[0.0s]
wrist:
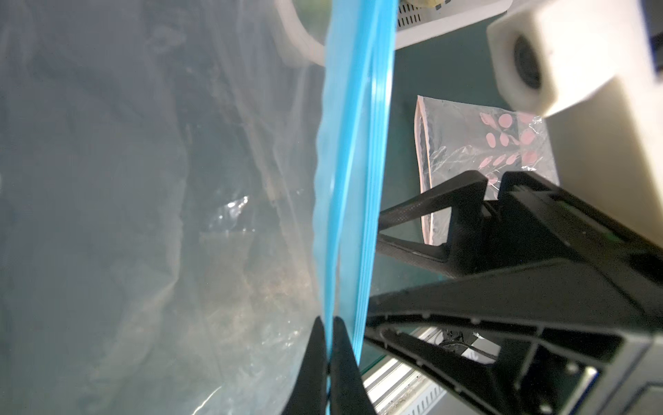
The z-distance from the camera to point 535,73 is 67 mm.
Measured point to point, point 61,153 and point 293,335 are 272 mm apart.
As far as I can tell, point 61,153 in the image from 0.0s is 186 mm from the camera.
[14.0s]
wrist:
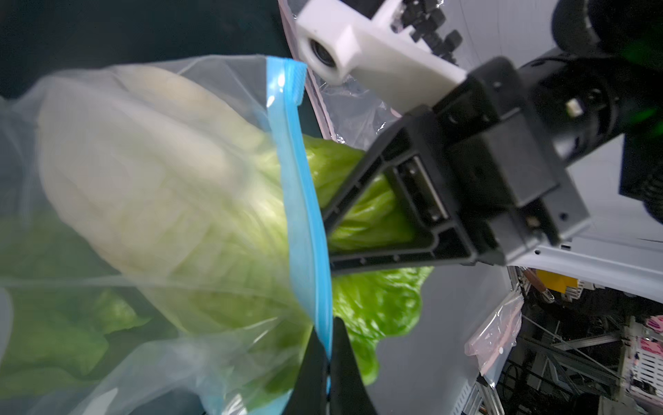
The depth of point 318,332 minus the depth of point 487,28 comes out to -381 mm.
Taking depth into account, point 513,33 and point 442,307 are 533 mm apart.
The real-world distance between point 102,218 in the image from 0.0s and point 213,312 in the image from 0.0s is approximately 127 mm.
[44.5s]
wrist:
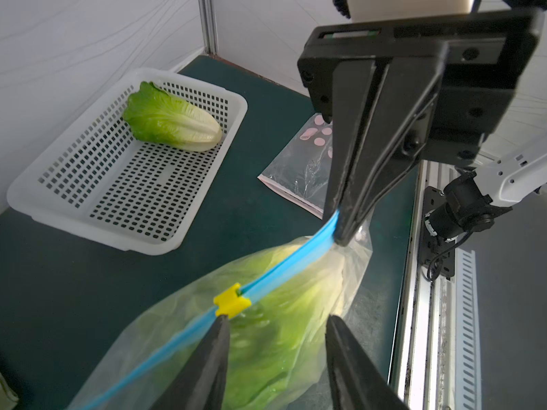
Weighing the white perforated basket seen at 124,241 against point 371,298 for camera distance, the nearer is the white perforated basket seen at 124,241.
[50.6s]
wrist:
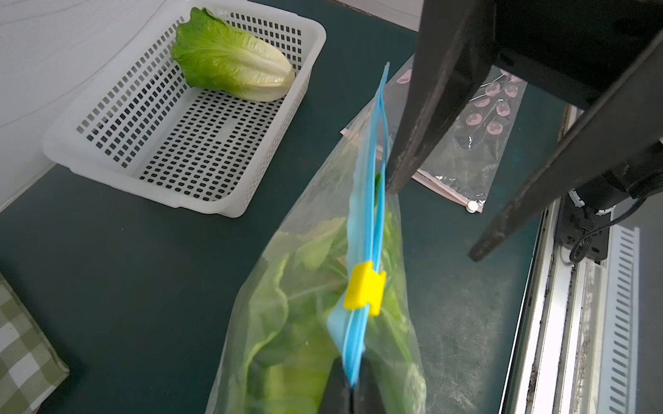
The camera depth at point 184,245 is 423 mm.
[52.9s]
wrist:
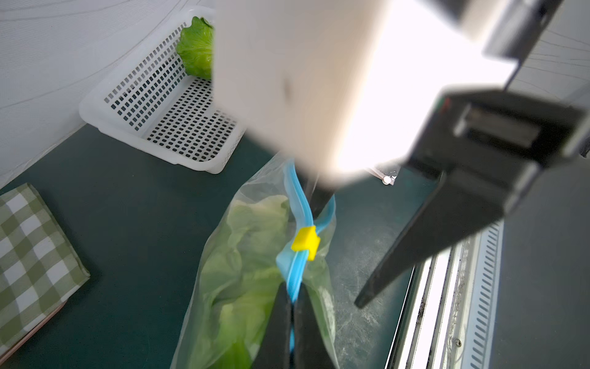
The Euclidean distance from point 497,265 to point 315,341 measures 520 mm.
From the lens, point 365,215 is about 415 mm away.
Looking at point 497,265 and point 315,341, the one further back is point 497,265.
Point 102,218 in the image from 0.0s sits 198 mm from the camera.
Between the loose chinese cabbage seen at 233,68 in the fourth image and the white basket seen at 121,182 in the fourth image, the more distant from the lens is the loose chinese cabbage.
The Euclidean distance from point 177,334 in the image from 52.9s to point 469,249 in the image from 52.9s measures 535 mm.
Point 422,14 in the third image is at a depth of 106 mm.
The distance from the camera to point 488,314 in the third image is 428 mm.
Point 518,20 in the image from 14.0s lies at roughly 427 mm from the camera.
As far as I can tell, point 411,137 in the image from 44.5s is 121 mm from the camera.
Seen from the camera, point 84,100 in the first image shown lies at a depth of 191 mm.
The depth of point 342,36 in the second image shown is 106 mm.
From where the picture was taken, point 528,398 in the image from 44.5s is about 372 mm away.
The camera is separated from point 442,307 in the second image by 519 mm.
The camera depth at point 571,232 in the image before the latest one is 410 mm.
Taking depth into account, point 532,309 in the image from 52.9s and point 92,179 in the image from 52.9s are 842 mm apart.
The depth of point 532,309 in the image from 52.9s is 368 mm.
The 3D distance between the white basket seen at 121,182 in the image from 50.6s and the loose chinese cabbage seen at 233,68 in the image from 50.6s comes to 233 mm.
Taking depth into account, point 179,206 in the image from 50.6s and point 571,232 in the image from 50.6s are 539 mm apart.
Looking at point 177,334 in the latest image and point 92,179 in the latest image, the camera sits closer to point 177,334 in the latest image.
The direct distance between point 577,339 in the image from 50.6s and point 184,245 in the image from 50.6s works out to 544 mm.
